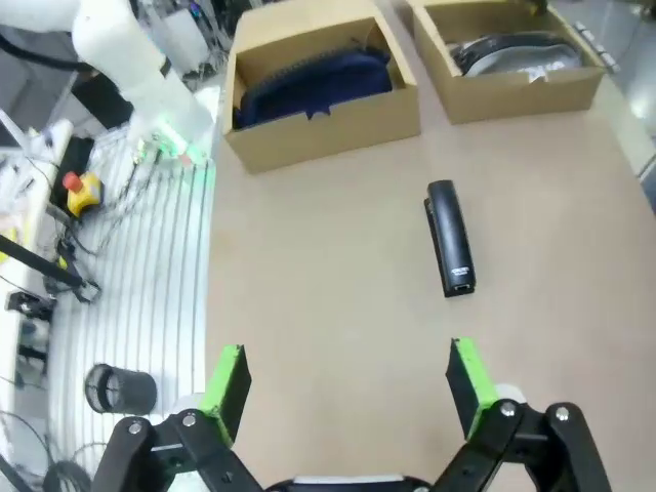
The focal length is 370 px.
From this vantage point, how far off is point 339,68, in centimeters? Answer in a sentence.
From the lens, point 339,68 is about 43.3 centimeters away.

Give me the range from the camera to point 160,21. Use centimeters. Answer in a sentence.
Along the camera's viewing axis, point 160,21 is 181.6 centimeters out.

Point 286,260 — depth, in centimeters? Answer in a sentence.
Looking through the camera, point 286,260 is about 42.6 centimeters away.

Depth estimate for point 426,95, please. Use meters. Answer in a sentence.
Point 426,95 appears at a camera distance of 0.485 meters.

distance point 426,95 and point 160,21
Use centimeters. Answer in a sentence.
The distance separating point 426,95 and point 160,21 is roughly 216.5 centimeters.

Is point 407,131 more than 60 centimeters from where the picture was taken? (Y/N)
N

